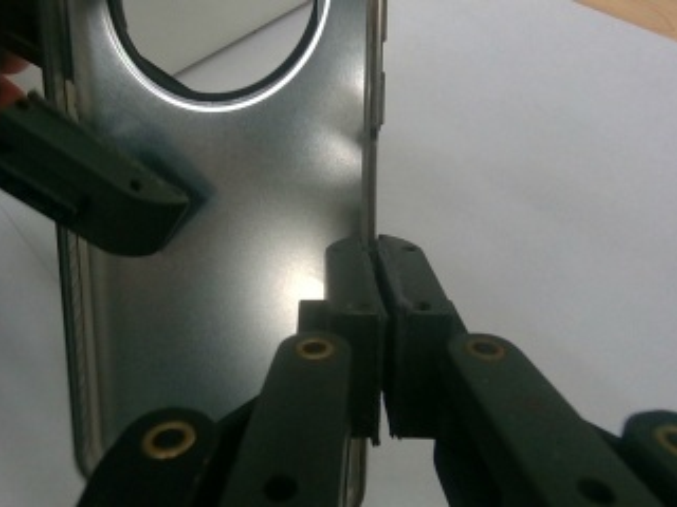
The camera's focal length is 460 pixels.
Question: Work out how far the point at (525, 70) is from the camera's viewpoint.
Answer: The point at (525, 70) appears at a camera distance of 30.6 cm.

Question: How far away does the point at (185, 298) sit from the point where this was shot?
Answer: The point at (185, 298) has a depth from the camera of 9.7 cm.

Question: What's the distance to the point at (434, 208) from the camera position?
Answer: Measured from the camera, the point at (434, 208) is 24.5 cm away.

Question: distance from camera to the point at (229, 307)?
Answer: Measured from the camera, the point at (229, 307) is 9.9 cm away.

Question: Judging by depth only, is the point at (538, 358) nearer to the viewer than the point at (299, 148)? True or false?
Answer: false

